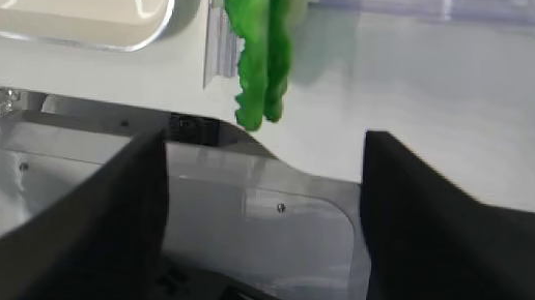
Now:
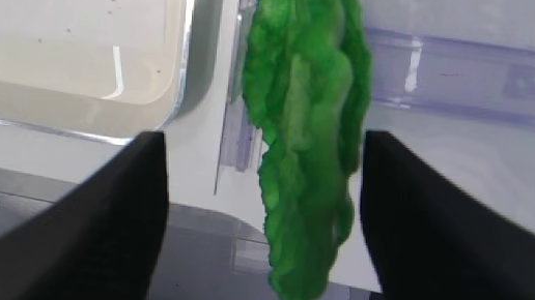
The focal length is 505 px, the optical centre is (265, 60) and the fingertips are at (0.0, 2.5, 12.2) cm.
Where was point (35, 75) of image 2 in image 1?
[54, 4]
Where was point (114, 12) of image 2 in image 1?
out of view
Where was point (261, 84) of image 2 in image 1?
out of view
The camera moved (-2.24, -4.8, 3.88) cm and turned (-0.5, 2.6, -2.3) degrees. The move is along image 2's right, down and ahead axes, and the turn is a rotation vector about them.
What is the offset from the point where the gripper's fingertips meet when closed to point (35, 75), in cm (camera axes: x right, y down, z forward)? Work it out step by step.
Match in image 1: (54, 4)
Lens distortion: small
Without the rotation = (54, 4) rotated by (0.5, -2.6, 2.3) degrees = (29, -11)
Disparity in y = -11 - 75 = -86 px
Pixels from centre = -11 - 60 = -71 px
Depth = (focal length * move down - pixels from centre * move ahead) / disparity = (505 * (-4.8) - (-71) * 3.88) / (-86) = (-2424 - (-275.48)) / (-86) = -2148.52 / (-86) = 25.0 cm
Right of the camera = (x - centre x) * depth / focal length = (35 - 265) * 25.0 / 505 = -11.4 cm
Down from the camera = (y - centre y) * depth / focal length = (75 - 60) * 25.0 / 505 = 0.7 cm
Offset = (right, down, depth) - fingertips = (-11.4, 0.7, 25.0) - (0.0, 2.5, 12.2) = (-11.4, -1.8, 12.8) cm
Between the fingers? no
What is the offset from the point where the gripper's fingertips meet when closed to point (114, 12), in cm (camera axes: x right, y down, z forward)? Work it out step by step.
Match in image 1: out of view, so can't triangulate
Depth by eye ≈ 23.7 cm
Right of the camera = (x - centre x) * depth / focal length = (114 - 265) * 23.7 / 505 = -7.1 cm
Down from the camera = (y - centre y) * depth / focal length = (12 - 60) * 23.7 / 505 = -2.3 cm
Offset = (right, down, depth) - fingertips = (-7.1, -2.3, 23.7) - (0.0, 2.5, 12.2) = (-7.1, -4.8, 11.5) cm
Between the fingers? no
